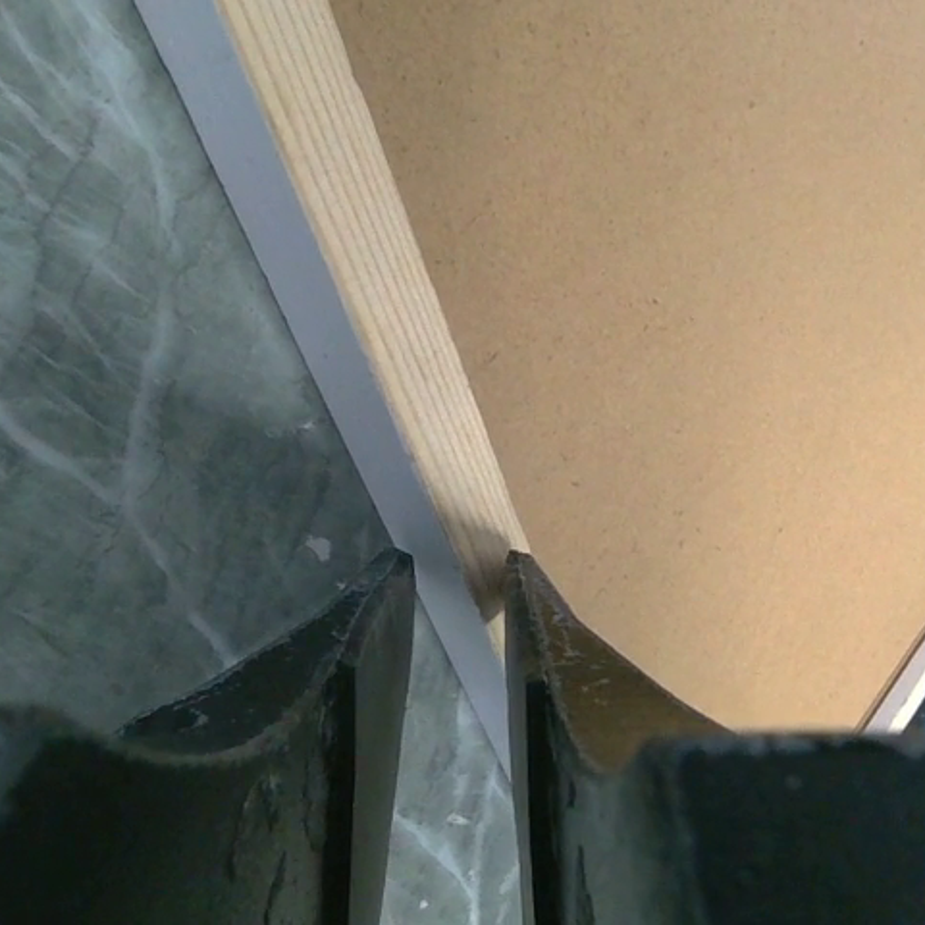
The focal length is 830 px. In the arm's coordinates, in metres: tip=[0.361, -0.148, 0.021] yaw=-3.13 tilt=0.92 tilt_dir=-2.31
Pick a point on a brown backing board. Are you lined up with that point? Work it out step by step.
Brown backing board: at (733, 193)
Going straight down, the gripper lands at: (455, 565)
Error right in the picture ~ 0.086 m
Error up in the picture ~ 0.067 m
Picture right, in the arm's axes = (cos(yaw), sin(yaw)) = (cos(-3.13), sin(-3.13)) = (-1.000, -0.012)
Picture up, in the arm's axes = (-sin(yaw), cos(yaw)) = (0.012, -1.000)
Move = error right * picture right + error up * picture up = 0.086 * (-1.000, -0.012) + 0.067 * (0.012, -1.000) = (-0.085, -0.068) m
New position = tip + move = (0.361, -0.148) + (-0.085, -0.068) = (0.276, -0.216) m
Length of the move = sqrt((-0.085)**2 + (-0.068)**2) = 0.109 m
Lined up (within 0.02 m)? 0.109 >= 0.02, so no
